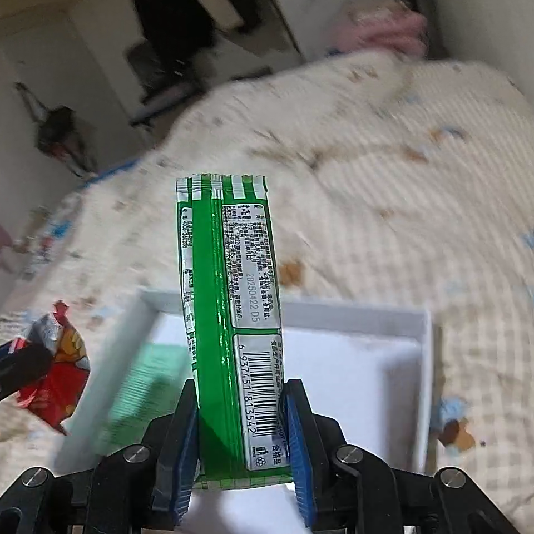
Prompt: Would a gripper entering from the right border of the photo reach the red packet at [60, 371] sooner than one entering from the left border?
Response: no

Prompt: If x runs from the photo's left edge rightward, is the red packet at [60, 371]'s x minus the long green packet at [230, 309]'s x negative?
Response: yes

